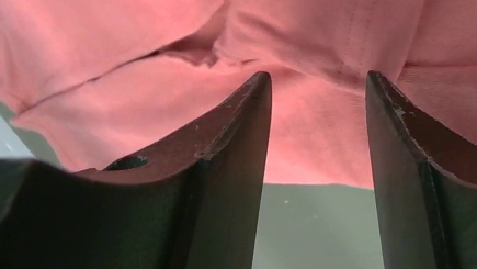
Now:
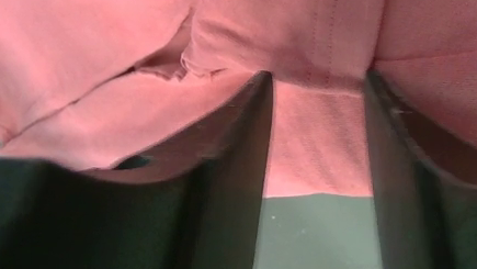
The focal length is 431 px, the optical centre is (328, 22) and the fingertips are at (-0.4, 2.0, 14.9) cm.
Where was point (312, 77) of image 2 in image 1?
[342, 76]
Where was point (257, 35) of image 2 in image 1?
[293, 31]
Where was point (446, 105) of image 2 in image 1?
[475, 115]
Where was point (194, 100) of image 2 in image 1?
[217, 88]
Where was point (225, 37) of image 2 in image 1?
[261, 30]
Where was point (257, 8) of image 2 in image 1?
[295, 5]
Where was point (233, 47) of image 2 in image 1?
[267, 40]
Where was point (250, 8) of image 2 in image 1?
[289, 4]
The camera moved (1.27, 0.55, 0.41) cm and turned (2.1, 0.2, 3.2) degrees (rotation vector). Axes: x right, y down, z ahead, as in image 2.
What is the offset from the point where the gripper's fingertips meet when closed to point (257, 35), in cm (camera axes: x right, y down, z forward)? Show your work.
Same point in image 1: (293, 31)
Lens distortion: small
Without the rotation = (293, 31) rotated by (-2.1, -0.2, -3.2) degrees = (292, 49)
Shift in x = 292 - 257 = 35 px
Pixels from centre = 292 - 328 = -36 px
Depth = (focal length × move right - pixels from centre × move ahead) / shift = (431 × 1.27 - (-36) × 0.41) / 35 = (547.37 - (-14.76)) / 35 = 562.13 / 35 = 16.1 cm
Right of the camera = (x - centre x) × depth / focal length = (257 - 328) × 16.1 / 431 = -2.7 cm
Down from the camera = (y - centre y) × depth / focal length = (35 - 22) × 16.1 / 431 = 0.5 cm
From the fingertips = (right, down, depth) - fingertips = (-2.7, 0.5, 16.1) - (-0.4, 2.0, 14.9) = (-2.3, -1.5, 1.2) cm
Between the fingers? no
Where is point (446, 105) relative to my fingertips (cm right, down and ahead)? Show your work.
Same point in image 1: (475, 115)
Lens distortion: small
Without the rotation = (475, 115) rotated by (-2.1, -0.2, -3.2) degrees = (480, 123)
Shift in x = 480 - 446 = 34 px
Pixels from centre = 480 - 328 = 152 px
Depth = (focal length × move right - pixels from centre × move ahead) / shift = (431 × 1.27 - 152 × 0.41) / 34 = (547.37 - 62.32) / 34 = 485.05 / 34 = 14.3 cm
Right of the camera = (x - centre x) × depth / focal length = (446 - 328) × 14.3 / 431 = 3.9 cm
Down from the camera = (y - centre y) × depth / focal length = (105 - 22) × 14.3 / 431 = 2.8 cm
From the fingertips = (right, down, depth) - fingertips = (3.9, 2.8, 14.3) - (-0.4, 2.0, 14.9) = (4.3, 0.8, -0.6) cm
Between the fingers? maybe
